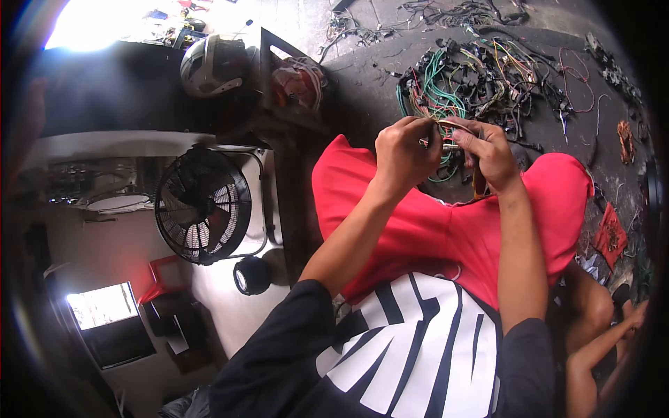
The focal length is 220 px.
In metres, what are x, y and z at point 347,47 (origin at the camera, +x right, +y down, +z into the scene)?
(0.112, -1.268, 1.332)

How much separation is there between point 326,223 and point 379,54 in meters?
0.89

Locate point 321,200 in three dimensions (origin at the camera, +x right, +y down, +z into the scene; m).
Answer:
(-0.022, -0.019, 0.440)

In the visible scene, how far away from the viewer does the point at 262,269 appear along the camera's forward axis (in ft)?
3.46

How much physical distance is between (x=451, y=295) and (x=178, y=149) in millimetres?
1198

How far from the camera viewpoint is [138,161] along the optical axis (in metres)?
0.86

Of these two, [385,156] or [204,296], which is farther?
[204,296]

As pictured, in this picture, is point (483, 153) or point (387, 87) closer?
point (483, 153)

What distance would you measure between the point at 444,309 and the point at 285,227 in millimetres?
945

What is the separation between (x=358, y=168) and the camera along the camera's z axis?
0.42m

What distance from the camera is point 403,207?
39.5cm

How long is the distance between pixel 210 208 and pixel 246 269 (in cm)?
37.2

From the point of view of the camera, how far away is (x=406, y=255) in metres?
0.36

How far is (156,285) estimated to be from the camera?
5.587ft

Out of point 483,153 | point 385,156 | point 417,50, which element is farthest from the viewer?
point 417,50

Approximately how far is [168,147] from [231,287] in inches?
47.11

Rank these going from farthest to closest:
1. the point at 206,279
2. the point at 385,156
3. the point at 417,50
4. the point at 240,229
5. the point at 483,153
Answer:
the point at 206,279 → the point at 240,229 → the point at 417,50 → the point at 385,156 → the point at 483,153

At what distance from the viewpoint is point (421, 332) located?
0.25m

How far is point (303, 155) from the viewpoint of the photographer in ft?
3.32

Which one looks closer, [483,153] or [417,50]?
[483,153]

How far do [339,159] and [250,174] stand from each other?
0.89 m

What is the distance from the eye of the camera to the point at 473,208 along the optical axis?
331 millimetres

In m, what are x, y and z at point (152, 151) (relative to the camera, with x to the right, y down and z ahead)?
(-0.928, -0.298, 0.789)
